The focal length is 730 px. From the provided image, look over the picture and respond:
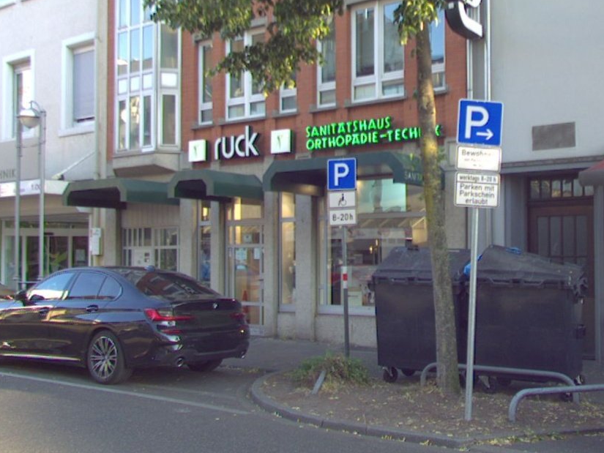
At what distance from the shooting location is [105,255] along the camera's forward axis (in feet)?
53.8

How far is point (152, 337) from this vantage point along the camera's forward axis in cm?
865

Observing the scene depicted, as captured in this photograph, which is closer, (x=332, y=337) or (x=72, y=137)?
(x=332, y=337)

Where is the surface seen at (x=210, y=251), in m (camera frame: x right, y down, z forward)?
(-1.87, 0.51, 15.46)

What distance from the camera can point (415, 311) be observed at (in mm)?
8571

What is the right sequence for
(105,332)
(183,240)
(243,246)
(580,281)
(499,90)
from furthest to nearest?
(243,246) > (183,240) > (499,90) > (105,332) > (580,281)

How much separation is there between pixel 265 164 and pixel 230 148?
91cm

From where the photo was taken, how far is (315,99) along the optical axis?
42.8ft

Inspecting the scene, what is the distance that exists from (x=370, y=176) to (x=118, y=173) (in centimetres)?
613

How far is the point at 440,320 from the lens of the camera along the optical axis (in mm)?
8394

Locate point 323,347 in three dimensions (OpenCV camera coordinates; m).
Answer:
(0.39, 2.01, 12.40)

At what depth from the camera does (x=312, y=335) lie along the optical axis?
503 inches

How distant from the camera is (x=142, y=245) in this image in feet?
52.0

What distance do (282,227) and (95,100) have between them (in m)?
5.90

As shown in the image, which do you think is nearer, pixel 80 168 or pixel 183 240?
pixel 183 240

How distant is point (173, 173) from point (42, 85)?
5310mm

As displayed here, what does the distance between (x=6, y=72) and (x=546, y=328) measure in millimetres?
16176

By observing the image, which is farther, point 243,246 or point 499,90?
point 243,246

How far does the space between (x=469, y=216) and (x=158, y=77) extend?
7314 millimetres

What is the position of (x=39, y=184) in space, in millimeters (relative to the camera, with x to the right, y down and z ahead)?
(-5478, -864, 15948)

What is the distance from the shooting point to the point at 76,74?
17712 mm

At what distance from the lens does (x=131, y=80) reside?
15.5 metres

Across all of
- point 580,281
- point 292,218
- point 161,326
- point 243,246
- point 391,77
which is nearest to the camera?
point 580,281
